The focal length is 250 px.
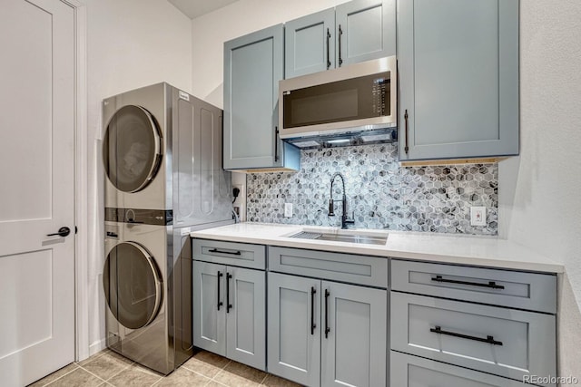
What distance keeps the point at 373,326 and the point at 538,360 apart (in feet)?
2.07

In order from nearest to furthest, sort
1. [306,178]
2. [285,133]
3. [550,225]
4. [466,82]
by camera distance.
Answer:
[550,225]
[466,82]
[285,133]
[306,178]

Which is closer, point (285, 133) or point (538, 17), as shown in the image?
point (538, 17)

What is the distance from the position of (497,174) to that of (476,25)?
874mm

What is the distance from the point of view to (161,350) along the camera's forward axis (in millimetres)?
1656

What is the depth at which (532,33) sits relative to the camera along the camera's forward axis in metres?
1.15

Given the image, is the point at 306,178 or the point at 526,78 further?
the point at 306,178

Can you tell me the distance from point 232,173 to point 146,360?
1578mm

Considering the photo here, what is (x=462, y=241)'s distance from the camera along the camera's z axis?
145 centimetres

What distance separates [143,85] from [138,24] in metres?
0.54

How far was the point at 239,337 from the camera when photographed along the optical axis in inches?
64.9

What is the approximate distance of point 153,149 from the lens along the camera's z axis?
64.2 inches

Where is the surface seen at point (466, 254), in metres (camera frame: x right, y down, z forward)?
(0.80, 0.28, 1.12)

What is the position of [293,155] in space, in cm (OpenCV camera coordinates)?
(3, -32, 204)

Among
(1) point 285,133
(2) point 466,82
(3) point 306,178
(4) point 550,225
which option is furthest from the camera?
(3) point 306,178

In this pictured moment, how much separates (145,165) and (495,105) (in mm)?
2114

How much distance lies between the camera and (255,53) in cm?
194

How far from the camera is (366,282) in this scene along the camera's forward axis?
1.28 metres

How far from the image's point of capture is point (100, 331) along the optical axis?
190cm

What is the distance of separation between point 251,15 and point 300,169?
1.61 m

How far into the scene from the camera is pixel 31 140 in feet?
5.20

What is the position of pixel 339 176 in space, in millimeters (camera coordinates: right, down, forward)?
(395, -140, 2004)
